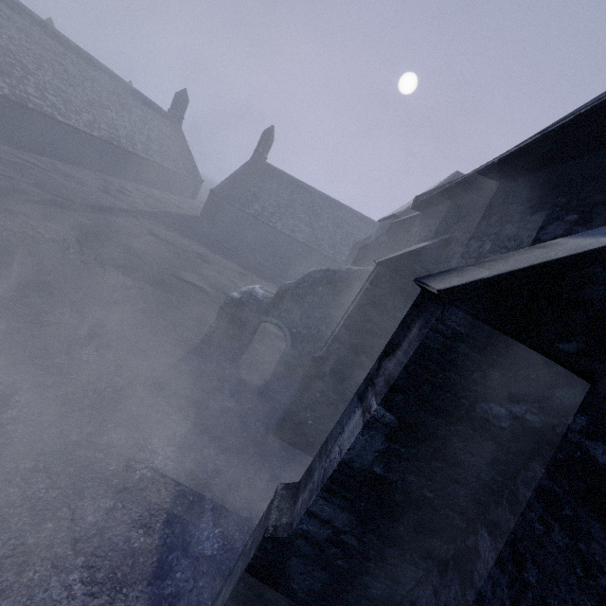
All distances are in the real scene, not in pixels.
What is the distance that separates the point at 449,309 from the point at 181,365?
7.57 meters

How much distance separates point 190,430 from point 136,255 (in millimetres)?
10324

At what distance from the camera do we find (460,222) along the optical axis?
19.6 ft

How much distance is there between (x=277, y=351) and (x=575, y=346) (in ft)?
34.0

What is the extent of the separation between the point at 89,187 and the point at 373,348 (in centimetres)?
2340

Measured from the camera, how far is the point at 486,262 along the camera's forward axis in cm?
237

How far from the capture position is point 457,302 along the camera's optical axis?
1.97 metres

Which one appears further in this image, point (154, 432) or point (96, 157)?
point (96, 157)

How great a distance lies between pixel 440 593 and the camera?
2244 mm

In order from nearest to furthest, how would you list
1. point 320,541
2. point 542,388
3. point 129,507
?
point 542,388, point 320,541, point 129,507

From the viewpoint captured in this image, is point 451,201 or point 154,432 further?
point 451,201

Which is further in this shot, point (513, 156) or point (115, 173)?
point (115, 173)

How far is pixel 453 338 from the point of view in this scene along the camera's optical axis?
205 centimetres

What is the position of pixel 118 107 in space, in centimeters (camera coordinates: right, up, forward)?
(-1876, 1991, 3086)

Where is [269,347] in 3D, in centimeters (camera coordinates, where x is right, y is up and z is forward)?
(-130, -174, 1172)

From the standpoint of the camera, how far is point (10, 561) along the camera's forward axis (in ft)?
11.1

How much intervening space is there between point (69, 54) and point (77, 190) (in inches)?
704

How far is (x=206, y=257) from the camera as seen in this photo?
1947 centimetres

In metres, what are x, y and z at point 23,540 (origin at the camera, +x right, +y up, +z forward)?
(-3.32, -2.81, 3.60)

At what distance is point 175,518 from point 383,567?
3.51 metres

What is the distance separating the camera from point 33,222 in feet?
38.1

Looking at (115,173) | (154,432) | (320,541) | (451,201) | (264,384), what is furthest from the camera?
(115,173)

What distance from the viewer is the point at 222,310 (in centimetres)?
968
